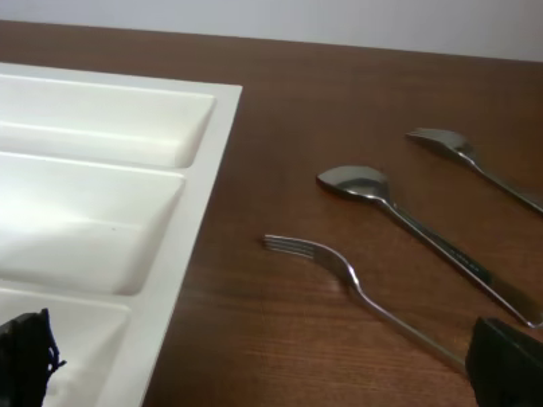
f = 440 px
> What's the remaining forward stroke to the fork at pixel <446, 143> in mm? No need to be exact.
Roughly 306 millimetres ahead of the tips.
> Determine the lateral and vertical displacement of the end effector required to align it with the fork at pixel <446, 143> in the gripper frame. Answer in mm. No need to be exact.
To center the fork at pixel <446, 143> on the tool axis, the gripper moves 172 millimetres right and 66 millimetres down.
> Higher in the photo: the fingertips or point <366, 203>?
Point <366, 203> is higher in the photo.
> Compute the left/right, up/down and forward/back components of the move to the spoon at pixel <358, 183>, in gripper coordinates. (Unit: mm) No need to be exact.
You'd move 80 millimetres right, 79 millimetres down and 247 millimetres forward.
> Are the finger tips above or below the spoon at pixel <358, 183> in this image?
The finger tips appear below the spoon at pixel <358, 183> in the image.
